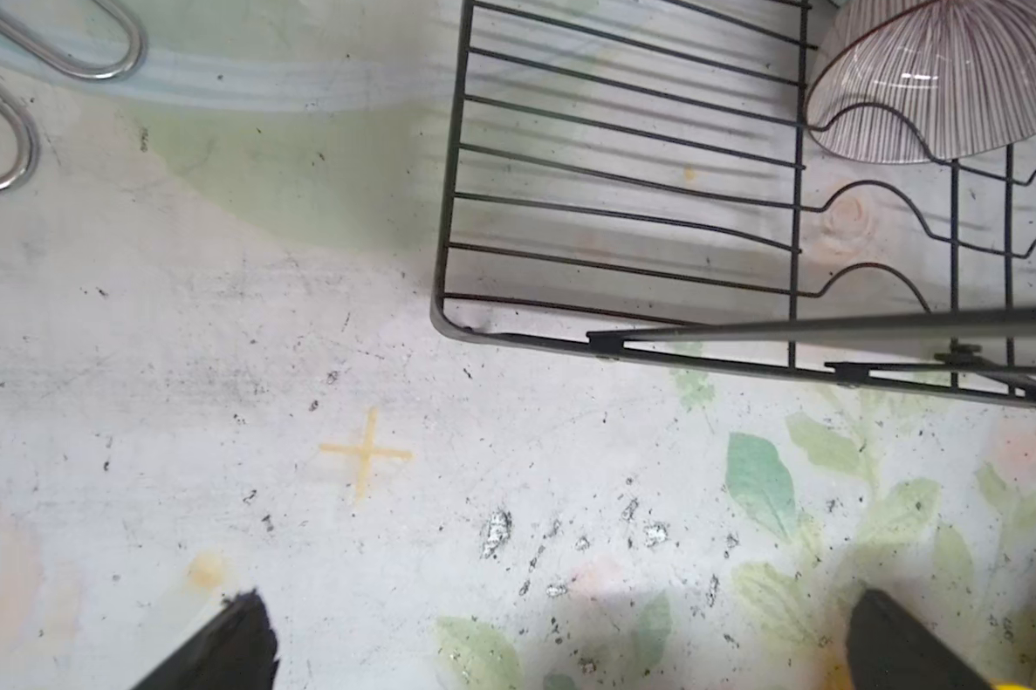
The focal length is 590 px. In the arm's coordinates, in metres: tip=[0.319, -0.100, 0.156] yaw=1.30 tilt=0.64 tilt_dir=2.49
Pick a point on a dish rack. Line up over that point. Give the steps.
Dish rack: at (657, 225)
Going straight down, the gripper lands at: (461, 479)
Error right in the picture ≈ 0.085 m
Error up in the picture ≈ 0.100 m
Picture right, in the arm's axes = (cos(yaw), sin(yaw)) = (cos(1.30), sin(1.30)) = (0.267, 0.964)
Picture up, in the arm's axes = (-sin(yaw), cos(yaw)) = (-0.964, 0.267)
Move = error right × picture right + error up × picture up = 0.085 × (0.267, 0.964) + 0.100 × (-0.964, 0.267) = (-0.074, 0.109) m
Target = tip + move = (0.319, -0.100) + (-0.074, 0.109) = (0.245, 0.009) m
Length of the move = √((-0.074)² + 0.109²) = 0.132 m
Lined up before moving (within 0.02 m)? 0.132 ≥ 0.02, so no
